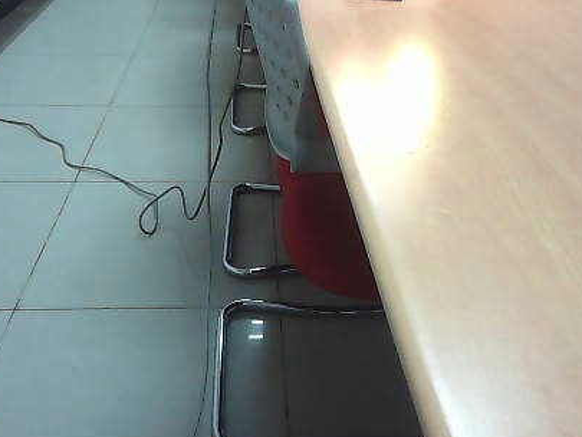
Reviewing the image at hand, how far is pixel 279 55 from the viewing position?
72.9cm

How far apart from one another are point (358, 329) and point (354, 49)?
848 mm

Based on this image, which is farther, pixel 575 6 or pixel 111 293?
pixel 111 293

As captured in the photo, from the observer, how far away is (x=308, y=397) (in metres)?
1.276

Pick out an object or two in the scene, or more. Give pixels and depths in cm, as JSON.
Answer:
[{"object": "tiled floor", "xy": [13, 293], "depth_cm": 151.2}]

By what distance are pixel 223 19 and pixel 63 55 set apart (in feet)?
2.976

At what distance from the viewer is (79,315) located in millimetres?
1455

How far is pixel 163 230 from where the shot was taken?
1.749 metres

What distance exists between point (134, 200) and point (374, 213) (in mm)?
1549

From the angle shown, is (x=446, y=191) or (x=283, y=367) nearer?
(x=446, y=191)

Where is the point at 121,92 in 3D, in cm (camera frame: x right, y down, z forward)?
(-68.2, -50.6, 259.5)

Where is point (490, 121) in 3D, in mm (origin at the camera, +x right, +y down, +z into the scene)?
(163, -80, 541)

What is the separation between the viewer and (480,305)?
0.341m

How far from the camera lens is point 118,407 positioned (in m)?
1.237

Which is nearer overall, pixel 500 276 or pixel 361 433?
pixel 500 276

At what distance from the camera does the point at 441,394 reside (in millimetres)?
289

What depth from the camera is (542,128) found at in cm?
52.9

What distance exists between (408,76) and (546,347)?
0.374 m
